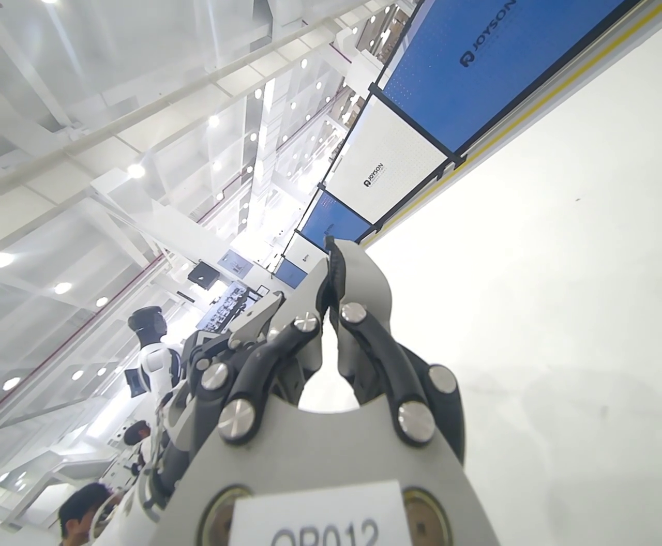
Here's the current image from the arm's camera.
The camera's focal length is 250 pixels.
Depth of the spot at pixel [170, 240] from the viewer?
That's 5.43 metres.
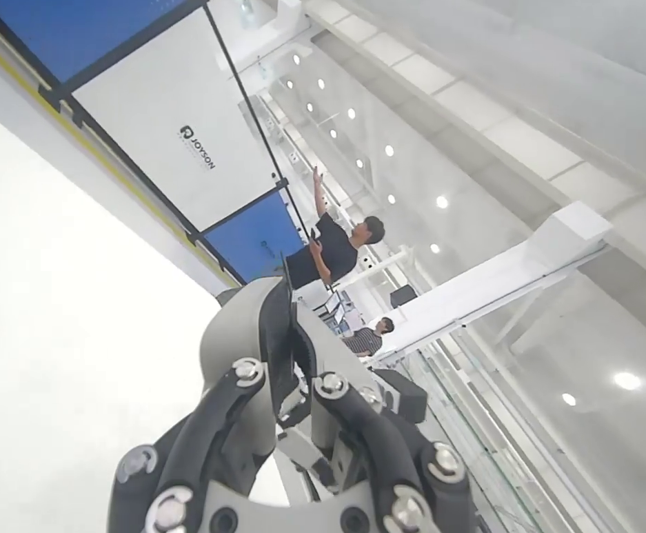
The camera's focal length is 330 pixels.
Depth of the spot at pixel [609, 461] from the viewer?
That's 4.20 metres.
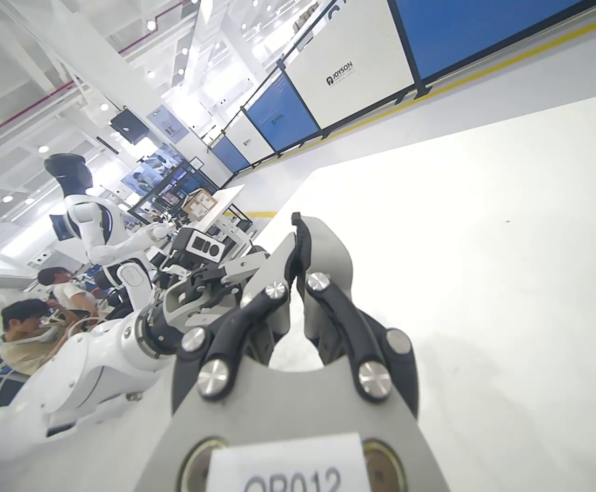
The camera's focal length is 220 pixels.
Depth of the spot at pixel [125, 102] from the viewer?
That's 4.34 metres.
